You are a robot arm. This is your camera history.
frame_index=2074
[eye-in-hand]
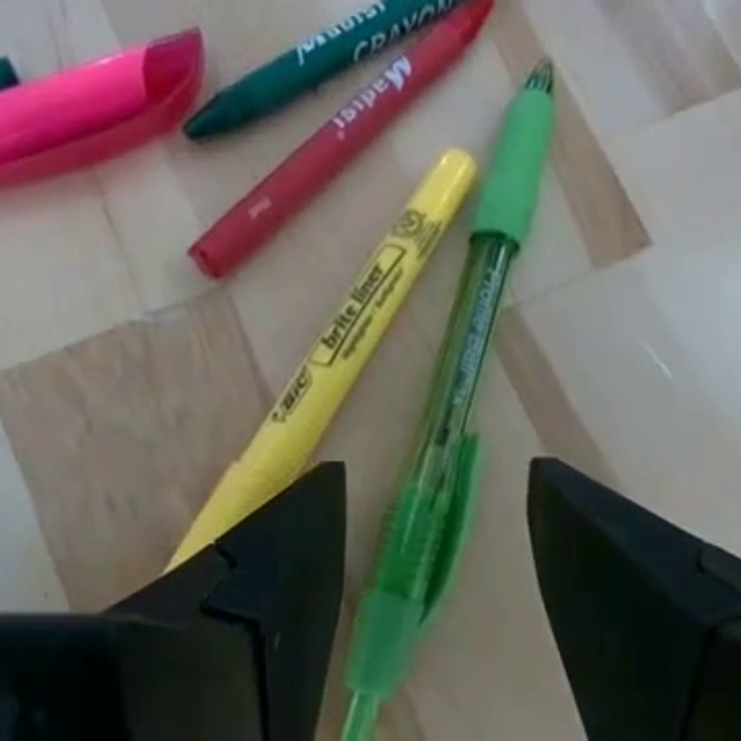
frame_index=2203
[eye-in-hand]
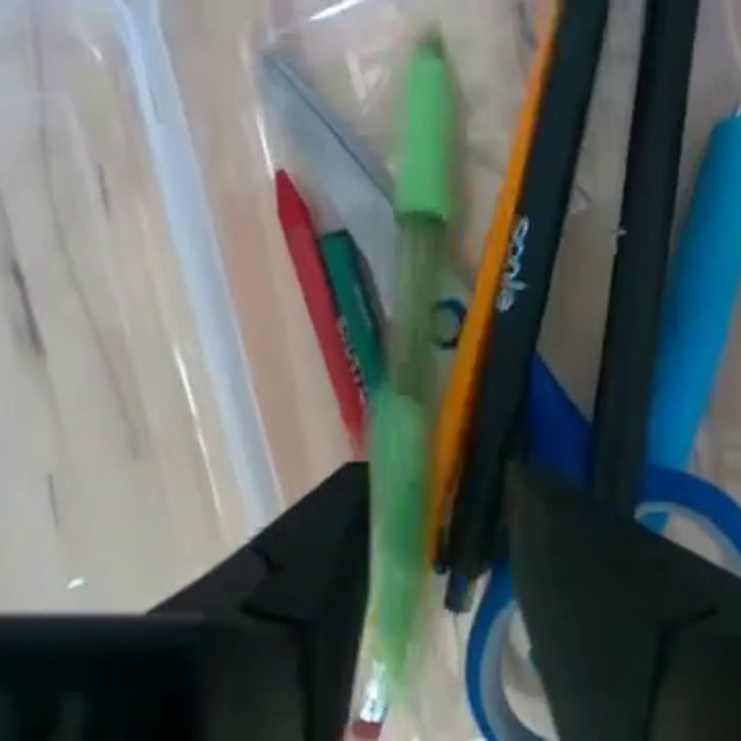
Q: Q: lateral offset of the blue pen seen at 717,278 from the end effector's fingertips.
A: Right 0.057 meters.
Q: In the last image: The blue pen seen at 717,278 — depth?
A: 0.132 meters.
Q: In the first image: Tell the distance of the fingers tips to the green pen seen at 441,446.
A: 0.014 meters.
